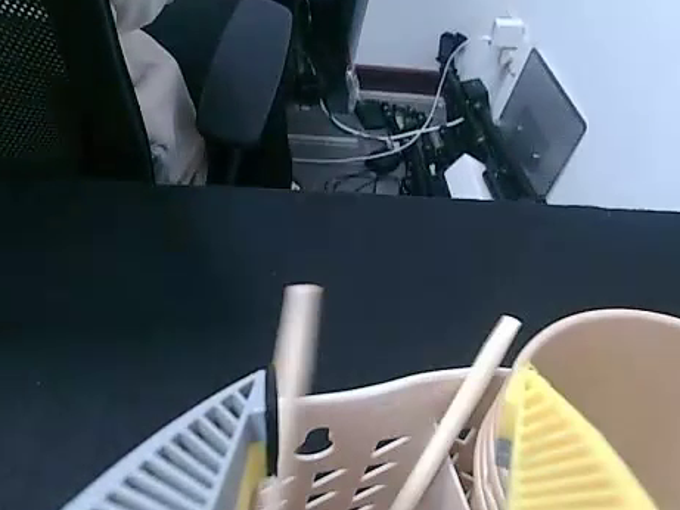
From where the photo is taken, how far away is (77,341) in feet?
1.11

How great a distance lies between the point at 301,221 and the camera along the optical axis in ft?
1.40

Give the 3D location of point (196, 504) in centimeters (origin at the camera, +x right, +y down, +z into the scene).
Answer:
(-1.9, 3.4, 8.9)

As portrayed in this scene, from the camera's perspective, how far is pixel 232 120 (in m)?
0.63

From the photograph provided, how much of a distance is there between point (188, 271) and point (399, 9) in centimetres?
132.3

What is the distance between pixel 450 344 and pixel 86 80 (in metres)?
0.28

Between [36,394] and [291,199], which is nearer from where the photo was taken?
[36,394]

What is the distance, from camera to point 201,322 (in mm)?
360

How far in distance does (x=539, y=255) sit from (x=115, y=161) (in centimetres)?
30.7

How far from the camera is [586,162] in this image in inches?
41.97

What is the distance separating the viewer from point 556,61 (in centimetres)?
115.6

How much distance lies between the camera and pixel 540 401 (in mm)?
116

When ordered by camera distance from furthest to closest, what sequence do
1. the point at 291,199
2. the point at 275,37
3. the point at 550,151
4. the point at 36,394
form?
the point at 550,151 > the point at 275,37 > the point at 291,199 > the point at 36,394

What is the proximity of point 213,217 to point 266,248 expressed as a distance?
0.04 metres

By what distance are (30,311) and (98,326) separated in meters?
0.04

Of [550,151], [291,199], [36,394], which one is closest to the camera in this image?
[36,394]

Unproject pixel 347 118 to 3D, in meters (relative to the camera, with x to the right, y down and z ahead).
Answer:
(0.016, -0.308, 1.522)

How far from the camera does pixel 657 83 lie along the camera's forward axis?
919 mm

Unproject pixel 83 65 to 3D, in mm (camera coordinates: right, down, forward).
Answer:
(-160, -118, 415)

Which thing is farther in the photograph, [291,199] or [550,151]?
[550,151]

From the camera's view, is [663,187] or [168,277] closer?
[168,277]

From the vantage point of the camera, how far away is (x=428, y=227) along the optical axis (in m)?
0.45

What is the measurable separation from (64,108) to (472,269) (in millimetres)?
286
